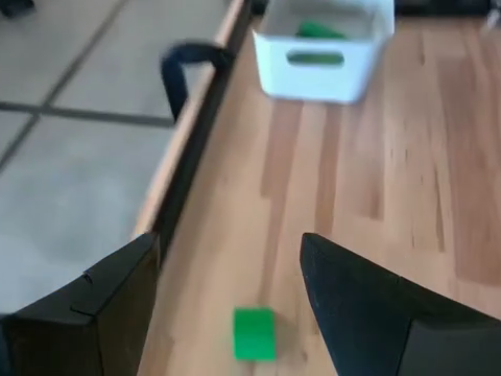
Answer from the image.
Advance the TCP 0.08 m along its approach direction: would it remain short of the small green round block at (255,333)?
Answer: Yes
I need to center on the white bin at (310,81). Shift left or right?
Answer: Right
What is the depth gap between the gripper fingertips and the white bin, along the approach direction only, in m?
Answer: 0.30 m
To get my fingers lined up with the small green round block at (255,333), which way and how far do I move sideways, in m?
Answer: 0.03 m to the right
Measure how far the white bin sits above or below the gripper's centerline in the wrist view. Answer in m.
Answer: 0.04 m up
